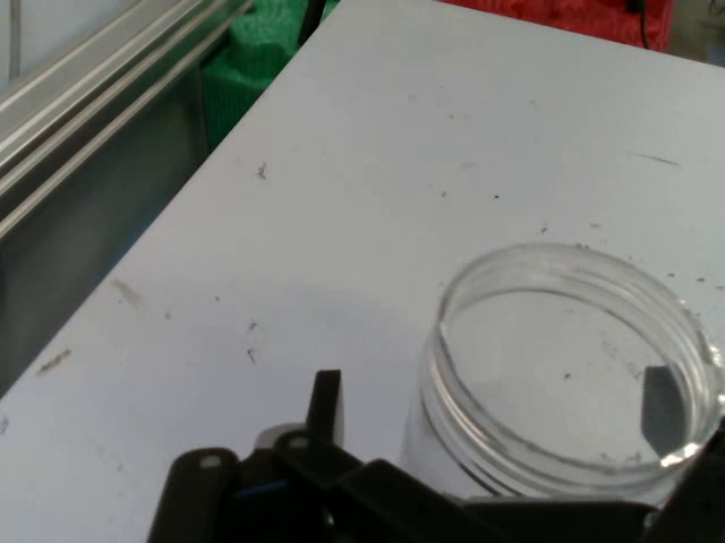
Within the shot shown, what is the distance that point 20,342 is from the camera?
679mm

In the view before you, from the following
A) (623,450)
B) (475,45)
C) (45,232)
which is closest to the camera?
(623,450)

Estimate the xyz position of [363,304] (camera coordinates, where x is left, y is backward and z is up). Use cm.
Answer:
(0.0, -38.9, -1.9)

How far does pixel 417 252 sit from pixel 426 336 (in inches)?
2.53

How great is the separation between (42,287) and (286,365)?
0.430 meters

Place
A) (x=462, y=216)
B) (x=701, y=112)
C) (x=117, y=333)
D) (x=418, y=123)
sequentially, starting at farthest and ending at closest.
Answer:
(x=701, y=112) → (x=418, y=123) → (x=462, y=216) → (x=117, y=333)

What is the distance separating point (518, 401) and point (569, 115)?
0.274 meters

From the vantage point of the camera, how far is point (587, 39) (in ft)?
2.034

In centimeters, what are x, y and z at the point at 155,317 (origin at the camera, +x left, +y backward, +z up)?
(11.2, -37.2, -2.5)

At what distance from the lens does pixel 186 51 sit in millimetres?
641

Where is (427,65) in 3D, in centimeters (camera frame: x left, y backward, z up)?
(-5.4, -57.0, 17.2)

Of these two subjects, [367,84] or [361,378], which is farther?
[367,84]

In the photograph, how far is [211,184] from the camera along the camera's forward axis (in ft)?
1.466

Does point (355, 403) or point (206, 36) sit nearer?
point (355, 403)

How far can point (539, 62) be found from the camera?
586 millimetres

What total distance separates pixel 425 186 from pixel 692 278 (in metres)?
0.176

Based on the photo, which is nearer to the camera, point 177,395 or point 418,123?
point 177,395

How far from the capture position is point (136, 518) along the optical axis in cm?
29.7

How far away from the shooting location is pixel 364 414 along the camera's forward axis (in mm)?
341

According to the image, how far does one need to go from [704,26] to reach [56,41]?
69.31 inches

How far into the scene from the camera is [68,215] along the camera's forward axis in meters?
0.686

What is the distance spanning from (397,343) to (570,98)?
0.292 m

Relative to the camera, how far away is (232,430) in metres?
0.329
